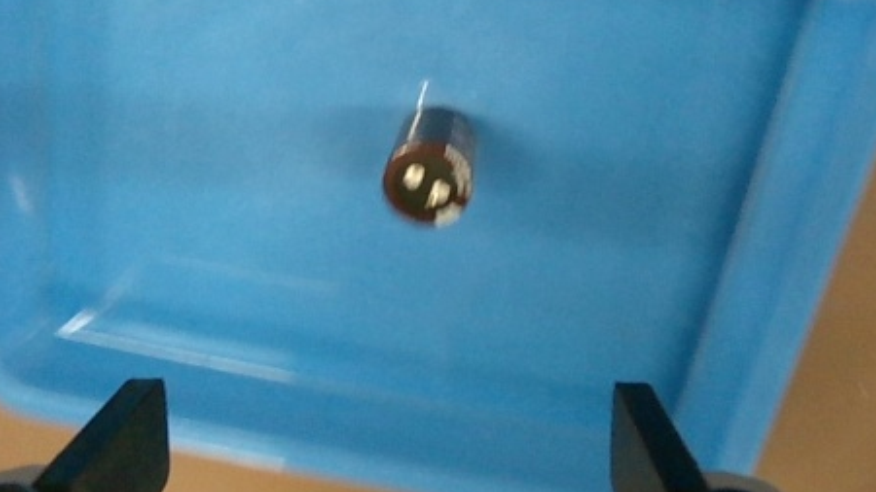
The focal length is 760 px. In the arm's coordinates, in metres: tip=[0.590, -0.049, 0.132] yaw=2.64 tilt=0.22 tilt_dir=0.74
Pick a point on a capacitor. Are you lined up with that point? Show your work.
Capacitor: pixel (427, 177)
Spot straight below the gripper: (435, 187)
Error right in the image: about 0.001 m
Error up in the image: about 0.023 m
Image right, in the arm's axes = (cos(yaw), sin(yaw)) = (cos(2.64), sin(2.64)) = (-0.877, 0.481)
Image up, in the arm's axes = (-sin(yaw), cos(yaw)) = (-0.481, -0.877)
Move = error right * image right + error up * image up = 0.001 * (-0.877, 0.481) + 0.023 * (-0.481, -0.877) = (-0.012, -0.020) m
Target = tip + move = (0.590, -0.049) + (-0.012, -0.020) = (0.578, -0.069) m
Distance to move = sqrt((-0.012)^2 + (-0.020)^2) = 0.023 m
Lined up (within 0.02 m)? 0.023 >= 0.02, so no
